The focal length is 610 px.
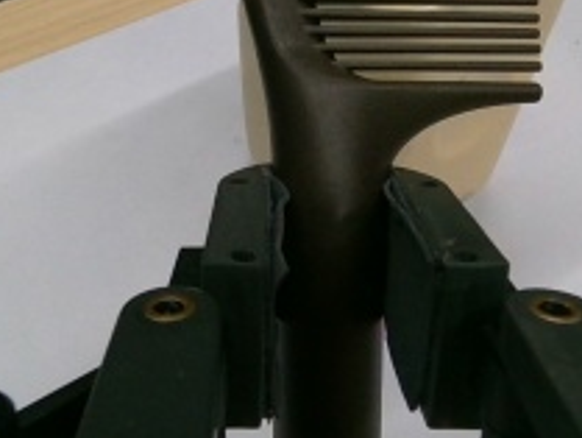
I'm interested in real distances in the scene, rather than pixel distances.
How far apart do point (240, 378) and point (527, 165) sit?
0.218 meters

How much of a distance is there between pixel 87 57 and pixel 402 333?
0.270 m

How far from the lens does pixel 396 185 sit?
0.101 meters

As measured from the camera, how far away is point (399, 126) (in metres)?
0.099

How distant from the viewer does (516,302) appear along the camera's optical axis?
0.243 ft

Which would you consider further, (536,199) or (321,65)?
(536,199)

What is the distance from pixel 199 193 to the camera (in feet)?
0.826

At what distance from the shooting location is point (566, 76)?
0.300m

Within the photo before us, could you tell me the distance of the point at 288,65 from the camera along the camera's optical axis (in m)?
0.098

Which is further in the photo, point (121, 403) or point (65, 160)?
point (65, 160)

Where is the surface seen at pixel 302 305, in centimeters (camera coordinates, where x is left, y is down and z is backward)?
(-0.2, 1.4, -10.0)

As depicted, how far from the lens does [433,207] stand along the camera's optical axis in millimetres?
93

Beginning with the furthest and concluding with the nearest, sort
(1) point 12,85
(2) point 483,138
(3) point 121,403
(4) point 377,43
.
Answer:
(1) point 12,85 > (2) point 483,138 > (4) point 377,43 > (3) point 121,403

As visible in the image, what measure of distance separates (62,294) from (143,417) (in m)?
0.178

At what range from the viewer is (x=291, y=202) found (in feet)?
0.329

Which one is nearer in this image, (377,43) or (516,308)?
(516,308)

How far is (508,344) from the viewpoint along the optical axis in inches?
2.83

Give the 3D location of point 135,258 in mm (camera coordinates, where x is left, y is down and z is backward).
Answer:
(60, 15, -231)

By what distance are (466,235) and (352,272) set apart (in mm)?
22

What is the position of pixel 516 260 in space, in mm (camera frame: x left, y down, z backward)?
(-86, 16, -232)

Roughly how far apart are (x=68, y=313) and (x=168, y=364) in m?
0.166

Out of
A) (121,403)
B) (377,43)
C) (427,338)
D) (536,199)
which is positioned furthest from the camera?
(536,199)

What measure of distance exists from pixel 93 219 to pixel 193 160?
0.164 feet
